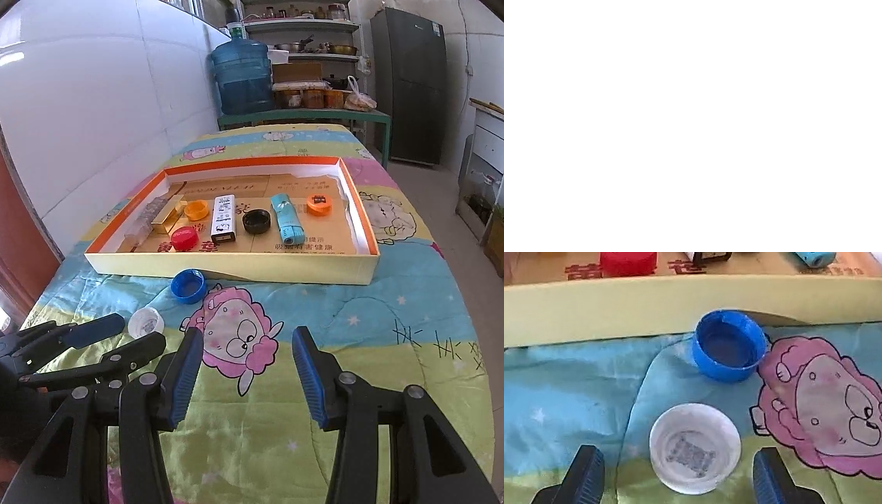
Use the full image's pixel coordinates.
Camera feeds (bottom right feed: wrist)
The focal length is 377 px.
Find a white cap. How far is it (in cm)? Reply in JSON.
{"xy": [695, 447], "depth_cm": 12.5}
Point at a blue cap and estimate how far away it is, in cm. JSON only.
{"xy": [729, 345], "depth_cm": 16.0}
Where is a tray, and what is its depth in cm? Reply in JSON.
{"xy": [659, 319], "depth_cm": 15.7}
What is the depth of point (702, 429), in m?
0.128
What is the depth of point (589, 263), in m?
0.191
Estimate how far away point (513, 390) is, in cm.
13.7
